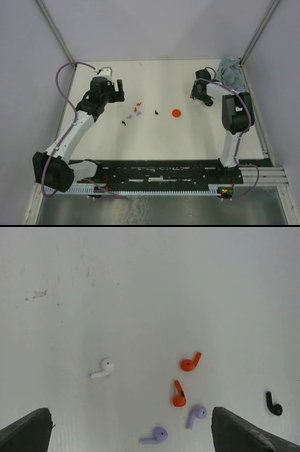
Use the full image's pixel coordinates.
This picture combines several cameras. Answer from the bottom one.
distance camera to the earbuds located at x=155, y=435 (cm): 34.1
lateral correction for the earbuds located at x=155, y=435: right
